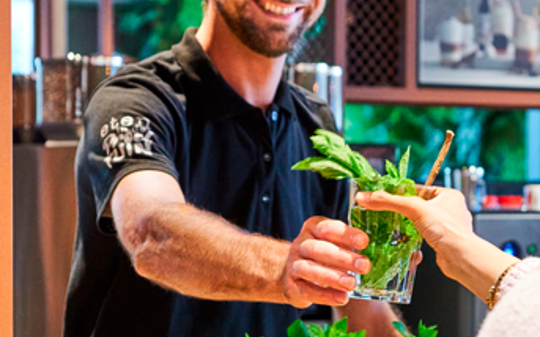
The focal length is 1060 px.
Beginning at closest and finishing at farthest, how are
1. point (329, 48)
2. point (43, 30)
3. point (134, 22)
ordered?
point (329, 48)
point (43, 30)
point (134, 22)

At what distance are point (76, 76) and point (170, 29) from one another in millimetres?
8286

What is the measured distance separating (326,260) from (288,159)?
0.80 metres

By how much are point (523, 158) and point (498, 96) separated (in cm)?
511

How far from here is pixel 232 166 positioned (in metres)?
2.14

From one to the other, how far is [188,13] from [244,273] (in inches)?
405

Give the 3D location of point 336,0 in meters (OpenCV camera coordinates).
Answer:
(0.23, -0.58, 3.67)

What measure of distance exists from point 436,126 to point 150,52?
4.14 metres

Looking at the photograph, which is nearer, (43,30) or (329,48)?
(329,48)

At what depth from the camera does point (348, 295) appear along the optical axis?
1.45 metres

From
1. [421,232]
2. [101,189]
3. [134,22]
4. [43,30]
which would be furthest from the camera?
[134,22]

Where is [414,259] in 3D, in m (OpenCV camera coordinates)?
(0.20, 0.13, 1.48)

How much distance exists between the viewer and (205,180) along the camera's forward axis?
2.12 m

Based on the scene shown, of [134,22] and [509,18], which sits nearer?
[509,18]

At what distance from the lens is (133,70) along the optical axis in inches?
83.4

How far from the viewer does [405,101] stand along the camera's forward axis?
3826 millimetres

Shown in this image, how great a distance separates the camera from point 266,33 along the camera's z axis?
2209mm

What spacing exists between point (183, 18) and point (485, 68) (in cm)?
805

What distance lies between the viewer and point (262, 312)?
2.09 metres

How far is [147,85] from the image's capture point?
207cm

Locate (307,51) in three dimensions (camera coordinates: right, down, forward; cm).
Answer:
(13, -42, 376)

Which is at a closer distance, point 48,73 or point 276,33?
point 276,33

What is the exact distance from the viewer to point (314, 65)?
137 inches
